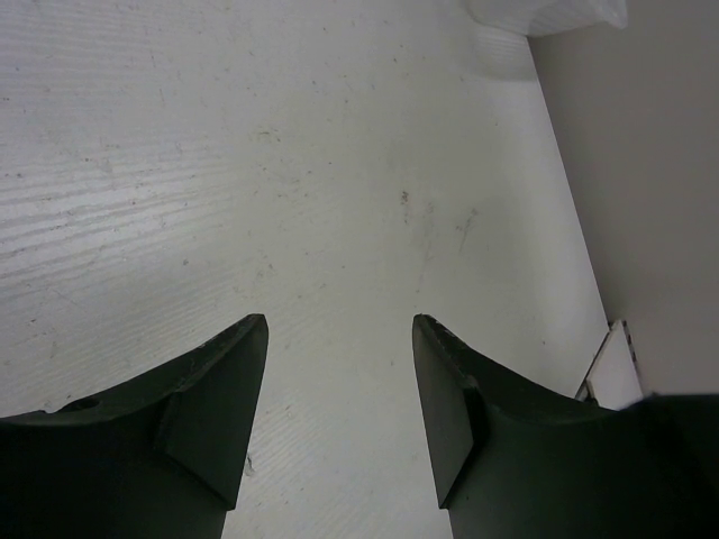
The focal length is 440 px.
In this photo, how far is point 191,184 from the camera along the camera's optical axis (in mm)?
195

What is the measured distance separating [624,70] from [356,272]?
0.52 m

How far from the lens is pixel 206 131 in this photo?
0.20m

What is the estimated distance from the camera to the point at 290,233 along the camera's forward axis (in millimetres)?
232

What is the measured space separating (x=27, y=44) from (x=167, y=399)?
15.7 cm

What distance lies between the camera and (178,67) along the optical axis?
0.653 ft

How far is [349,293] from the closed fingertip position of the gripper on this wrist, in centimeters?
10.8

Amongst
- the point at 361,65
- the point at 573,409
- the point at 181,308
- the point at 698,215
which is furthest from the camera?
the point at 698,215

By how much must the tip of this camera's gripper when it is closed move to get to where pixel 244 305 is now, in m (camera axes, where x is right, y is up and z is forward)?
(-0.045, 0.002, 0.056)

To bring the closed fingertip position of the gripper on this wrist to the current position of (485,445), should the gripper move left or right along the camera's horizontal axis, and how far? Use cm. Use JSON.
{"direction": "right", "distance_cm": 2.6}

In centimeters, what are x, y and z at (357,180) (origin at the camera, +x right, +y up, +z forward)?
(0.4, 6.0, 27.7)

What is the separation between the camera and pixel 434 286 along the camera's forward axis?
1.050 ft

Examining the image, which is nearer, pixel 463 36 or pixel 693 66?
pixel 463 36

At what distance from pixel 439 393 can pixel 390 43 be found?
0.30m

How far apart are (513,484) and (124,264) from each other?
0.16m

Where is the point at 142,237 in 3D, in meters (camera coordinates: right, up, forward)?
(-0.085, 0.015, 0.176)

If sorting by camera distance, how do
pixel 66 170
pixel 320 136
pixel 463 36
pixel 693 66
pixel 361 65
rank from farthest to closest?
1. pixel 693 66
2. pixel 463 36
3. pixel 361 65
4. pixel 320 136
5. pixel 66 170

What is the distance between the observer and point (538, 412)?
0.215ft

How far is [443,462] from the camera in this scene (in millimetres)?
103

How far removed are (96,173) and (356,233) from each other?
14.5cm

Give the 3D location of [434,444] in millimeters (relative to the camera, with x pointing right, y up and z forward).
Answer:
(22, -44, 114)

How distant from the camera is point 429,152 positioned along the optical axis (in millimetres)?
344

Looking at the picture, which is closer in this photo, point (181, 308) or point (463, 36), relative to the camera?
point (181, 308)

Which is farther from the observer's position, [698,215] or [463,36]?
[698,215]

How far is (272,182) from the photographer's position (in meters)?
0.23

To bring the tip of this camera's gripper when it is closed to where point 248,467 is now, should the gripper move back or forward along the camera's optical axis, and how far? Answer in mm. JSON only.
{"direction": "forward", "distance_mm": 45}

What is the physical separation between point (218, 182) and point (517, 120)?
1.309 feet
